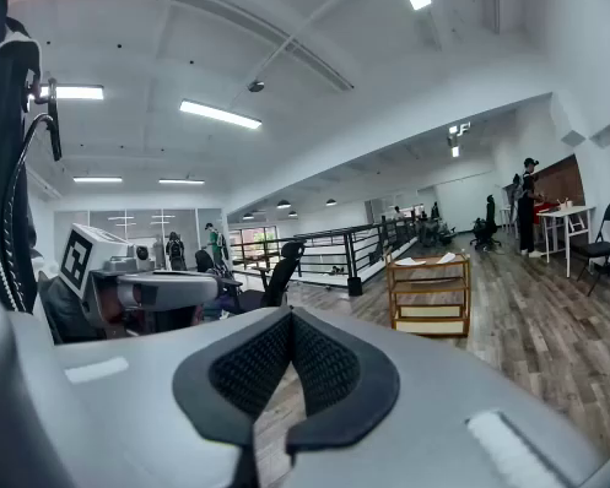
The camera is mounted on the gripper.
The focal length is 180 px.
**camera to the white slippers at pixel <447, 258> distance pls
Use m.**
1.39 meters

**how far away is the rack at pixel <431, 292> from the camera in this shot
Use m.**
1.36 meters

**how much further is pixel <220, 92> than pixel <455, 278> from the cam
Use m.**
0.83 meters

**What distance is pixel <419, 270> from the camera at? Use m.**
3.37 meters

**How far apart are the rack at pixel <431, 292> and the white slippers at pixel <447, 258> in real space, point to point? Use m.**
0.32 meters

